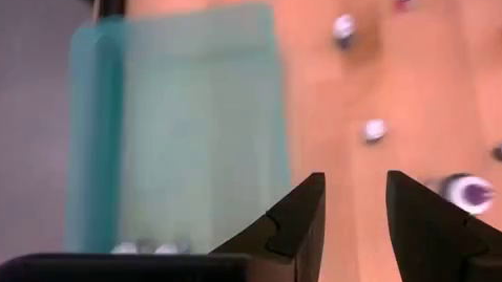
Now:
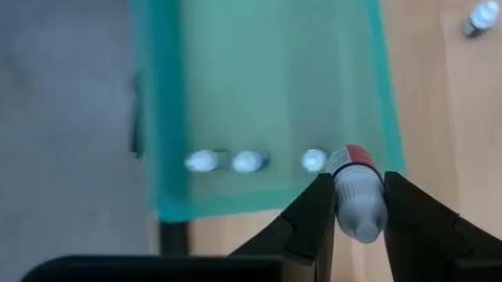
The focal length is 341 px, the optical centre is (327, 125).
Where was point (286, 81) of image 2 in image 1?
[211, 179]
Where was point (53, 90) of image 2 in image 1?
[5, 157]
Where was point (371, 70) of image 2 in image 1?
[286, 171]
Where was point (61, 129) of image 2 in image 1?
[8, 197]
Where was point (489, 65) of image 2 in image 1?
[386, 168]
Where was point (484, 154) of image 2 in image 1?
[382, 247]
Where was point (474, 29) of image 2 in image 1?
[369, 140]
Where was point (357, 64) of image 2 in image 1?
[274, 165]
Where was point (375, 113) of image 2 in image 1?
hidden
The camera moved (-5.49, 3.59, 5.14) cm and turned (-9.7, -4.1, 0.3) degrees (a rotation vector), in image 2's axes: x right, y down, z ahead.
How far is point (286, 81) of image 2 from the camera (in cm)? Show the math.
In image 1: (211, 179)
Lens distortion: small
Without the rotation = (211, 179) rotated by (9.7, 4.1, -0.3) degrees = (239, 121)
Shift in x = 239 - 286 = -47 px
Pixels from centre = 239 - 327 = -88 px
Depth = (focal length * move right - pixels from centre * move ahead) / shift = (341 * (-5.49) - (-88) * 5.14) / (-47) = (-1872.09 - (-452.32)) / (-47) = -1419.77 / (-47) = 30.2 cm
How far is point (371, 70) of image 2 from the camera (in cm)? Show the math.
In image 1: (286, 171)
Lens distortion: small
Without the rotation = (286, 171) rotated by (9.7, 4.1, -0.3) degrees = (311, 113)
Shift in x = 311 - 371 = -60 px
Pixels from centre = 311 - 327 = -16 px
Depth = (focal length * move right - pixels from centre * move ahead) / shift = (341 * (-5.49) - (-16) * 5.14) / (-60) = (-1872.09 - (-82.24)) / (-60) = -1789.85 / (-60) = 29.8 cm
